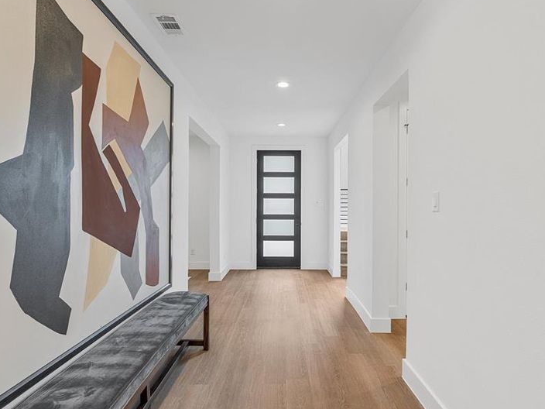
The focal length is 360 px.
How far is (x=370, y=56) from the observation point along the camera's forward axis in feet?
10.5

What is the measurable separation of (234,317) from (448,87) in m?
3.11

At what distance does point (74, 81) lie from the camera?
1760 millimetres

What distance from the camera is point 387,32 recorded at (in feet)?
8.99

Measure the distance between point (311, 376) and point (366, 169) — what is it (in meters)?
2.16

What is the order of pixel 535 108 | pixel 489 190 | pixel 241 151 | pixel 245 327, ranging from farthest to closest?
pixel 241 151
pixel 245 327
pixel 489 190
pixel 535 108

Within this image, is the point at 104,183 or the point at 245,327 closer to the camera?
the point at 104,183

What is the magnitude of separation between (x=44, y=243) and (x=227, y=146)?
17.5 ft

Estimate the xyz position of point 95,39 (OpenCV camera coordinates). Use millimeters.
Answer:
(-937, -875, 1956)

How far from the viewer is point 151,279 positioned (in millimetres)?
2769

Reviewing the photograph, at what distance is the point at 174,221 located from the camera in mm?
3367

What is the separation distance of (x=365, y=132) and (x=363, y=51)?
0.95 meters

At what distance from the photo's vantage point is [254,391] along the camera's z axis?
7.81 ft

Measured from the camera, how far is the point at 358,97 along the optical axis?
4.26 meters

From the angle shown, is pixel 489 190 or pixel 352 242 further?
pixel 352 242

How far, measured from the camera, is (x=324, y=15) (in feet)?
8.25

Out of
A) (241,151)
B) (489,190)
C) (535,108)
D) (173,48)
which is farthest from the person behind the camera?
(241,151)

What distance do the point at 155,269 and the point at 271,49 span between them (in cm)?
204

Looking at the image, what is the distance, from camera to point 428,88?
7.22ft

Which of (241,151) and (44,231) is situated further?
(241,151)

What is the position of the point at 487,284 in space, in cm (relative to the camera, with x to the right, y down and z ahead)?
(92, 34, 154)

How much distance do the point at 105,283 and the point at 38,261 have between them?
0.61m

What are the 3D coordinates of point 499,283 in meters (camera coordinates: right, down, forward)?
(0.92, 0.32, 1.45)
